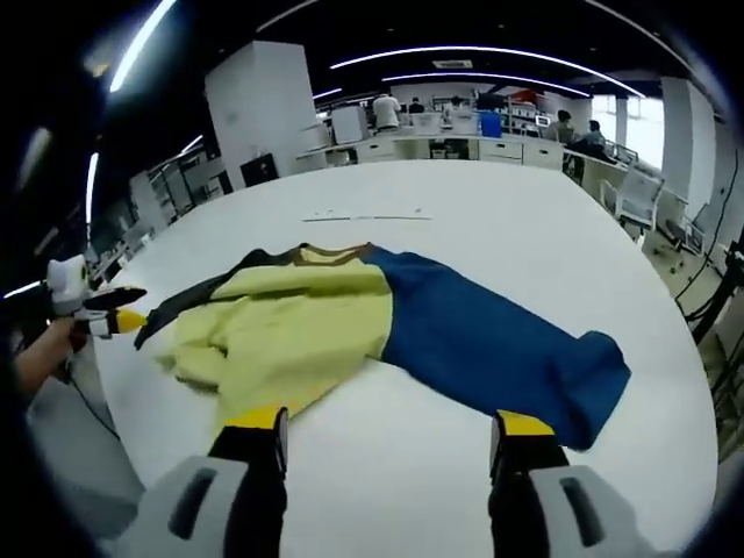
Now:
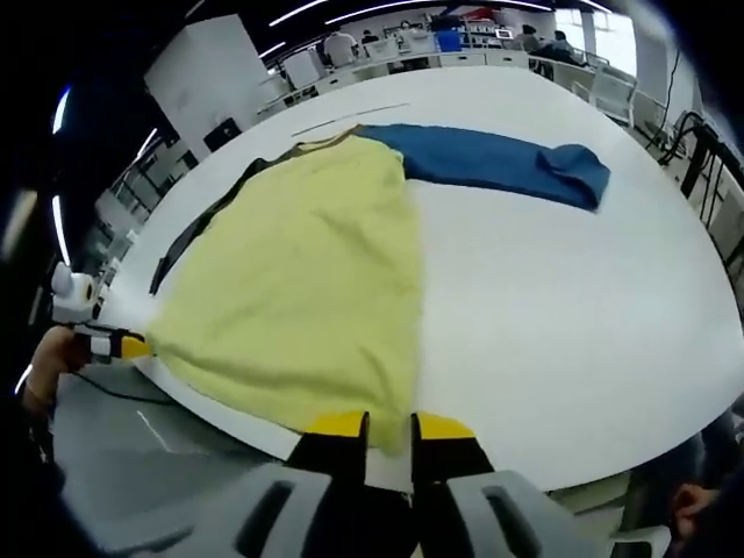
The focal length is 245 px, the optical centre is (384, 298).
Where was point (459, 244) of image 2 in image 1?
[410, 487]
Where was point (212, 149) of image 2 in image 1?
[246, 182]
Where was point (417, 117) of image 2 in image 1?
[433, 249]
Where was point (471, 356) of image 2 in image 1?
out of view
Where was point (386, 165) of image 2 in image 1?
[372, 341]
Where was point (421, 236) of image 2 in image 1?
[376, 465]
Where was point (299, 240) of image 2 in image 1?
hidden
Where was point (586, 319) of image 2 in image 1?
out of view
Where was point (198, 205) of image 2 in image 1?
[201, 261]
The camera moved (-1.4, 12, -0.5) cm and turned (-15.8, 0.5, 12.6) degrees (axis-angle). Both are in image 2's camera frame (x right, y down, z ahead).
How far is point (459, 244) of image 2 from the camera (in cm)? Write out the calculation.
Same point in image 1: (410, 487)
Lens distortion: too large to triangulate
Depth by eye ≈ 16.6 cm
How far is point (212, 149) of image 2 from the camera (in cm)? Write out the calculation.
Same point in image 1: (246, 182)
Lens distortion: too large to triangulate
Depth by eye ≈ 184.7 cm
